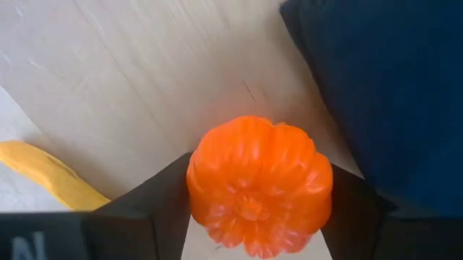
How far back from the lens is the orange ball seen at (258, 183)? Roughly 2.8 in.
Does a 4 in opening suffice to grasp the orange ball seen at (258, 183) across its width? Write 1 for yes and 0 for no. 1
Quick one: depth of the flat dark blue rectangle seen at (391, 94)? About 3.2 in from the camera.
